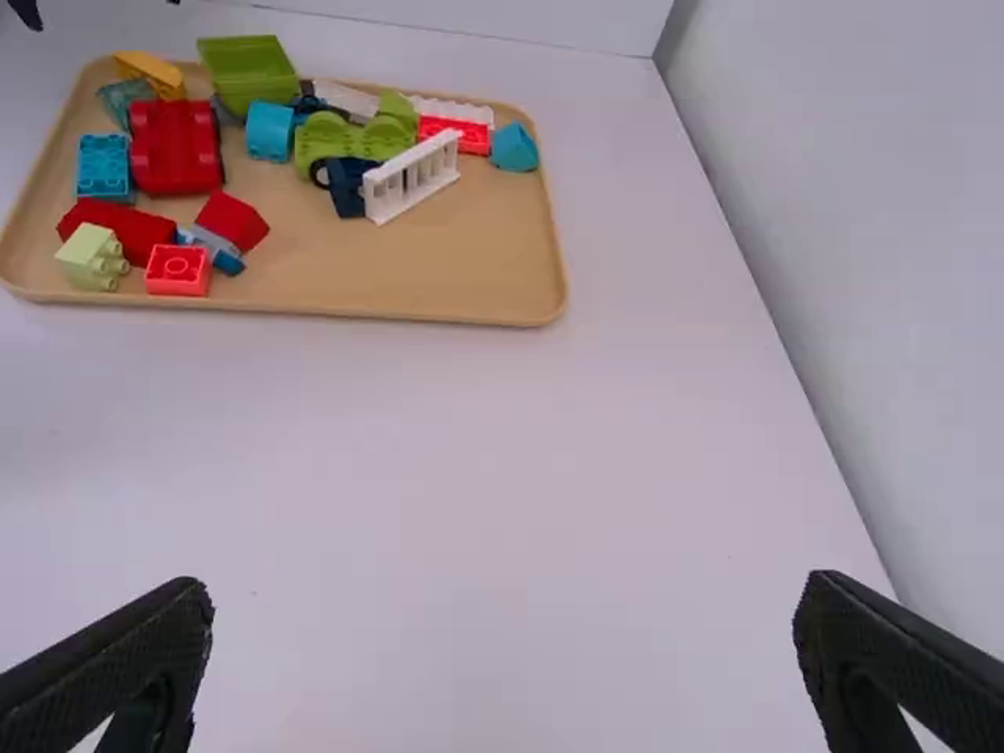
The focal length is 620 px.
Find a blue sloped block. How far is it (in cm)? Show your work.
Pixel: (515, 149)
Edges: (514, 121), (514, 171)
Span in the image = 171 - 121 = 50 px
Actual span ≈ 4.3 cm
Depth = focal length · actual span / span in the image = 620 · 4.3 / 50 = 53.3 cm
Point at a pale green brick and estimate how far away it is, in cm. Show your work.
Pixel: (91, 261)
Edges: (72, 285), (115, 237)
Span in the image = √((115 - 72)² + (285 - 237)²) = 64 px
Actual span ≈ 4.0 cm
Depth = focal length · actual span / span in the image = 620 · 4.0 / 64 = 38.8 cm
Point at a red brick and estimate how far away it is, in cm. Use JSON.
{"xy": [178, 270], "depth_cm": 39.5}
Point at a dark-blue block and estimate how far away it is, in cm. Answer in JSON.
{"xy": [345, 189], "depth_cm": 45.0}
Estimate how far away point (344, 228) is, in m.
0.466
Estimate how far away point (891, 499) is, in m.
0.428
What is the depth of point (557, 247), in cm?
49.2
